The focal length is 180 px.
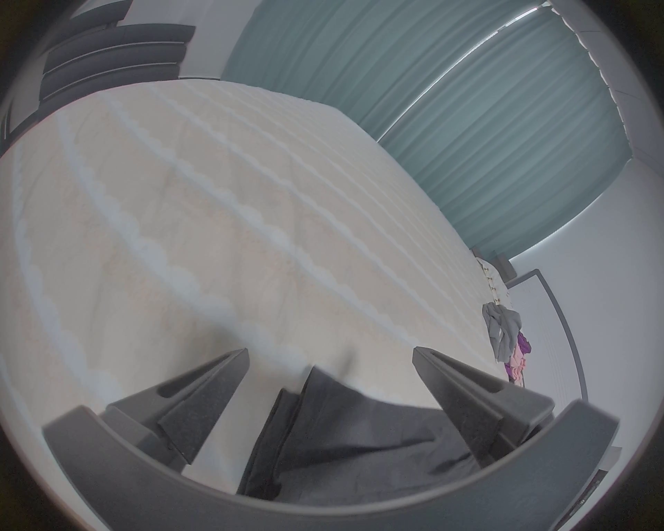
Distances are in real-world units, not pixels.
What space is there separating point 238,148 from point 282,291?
186 millimetres

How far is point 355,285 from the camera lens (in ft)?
0.607

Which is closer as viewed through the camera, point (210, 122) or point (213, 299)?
point (213, 299)

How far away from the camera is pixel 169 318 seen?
0.255 ft

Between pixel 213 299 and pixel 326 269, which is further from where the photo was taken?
pixel 326 269

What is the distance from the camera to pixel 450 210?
52.77 inches

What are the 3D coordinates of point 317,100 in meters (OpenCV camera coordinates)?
(-0.108, -1.298, 1.094)

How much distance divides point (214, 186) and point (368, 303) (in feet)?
0.617

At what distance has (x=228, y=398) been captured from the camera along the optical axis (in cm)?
6.7

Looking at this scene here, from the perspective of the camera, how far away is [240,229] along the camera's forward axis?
134 millimetres

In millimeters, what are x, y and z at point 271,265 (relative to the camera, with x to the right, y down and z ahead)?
(-47, 0, 137)

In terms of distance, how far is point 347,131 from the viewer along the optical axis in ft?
1.977

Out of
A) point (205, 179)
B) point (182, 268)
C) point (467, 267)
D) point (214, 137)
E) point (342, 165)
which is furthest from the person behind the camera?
point (467, 267)

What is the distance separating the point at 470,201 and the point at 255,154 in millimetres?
1679

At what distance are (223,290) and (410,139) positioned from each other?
1522 mm

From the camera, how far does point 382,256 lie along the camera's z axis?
0.247 meters

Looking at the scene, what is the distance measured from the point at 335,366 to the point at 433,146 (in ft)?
5.070

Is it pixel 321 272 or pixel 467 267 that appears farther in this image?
pixel 467 267

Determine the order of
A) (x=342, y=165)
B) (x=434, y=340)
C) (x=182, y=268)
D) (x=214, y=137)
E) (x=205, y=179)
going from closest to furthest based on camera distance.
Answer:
(x=182, y=268)
(x=205, y=179)
(x=214, y=137)
(x=434, y=340)
(x=342, y=165)

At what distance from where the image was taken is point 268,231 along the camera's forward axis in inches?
5.90

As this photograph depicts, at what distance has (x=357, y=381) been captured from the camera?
0.131 m

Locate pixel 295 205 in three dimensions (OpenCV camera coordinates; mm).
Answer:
(-39, -65, 188)

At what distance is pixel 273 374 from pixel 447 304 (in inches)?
14.01
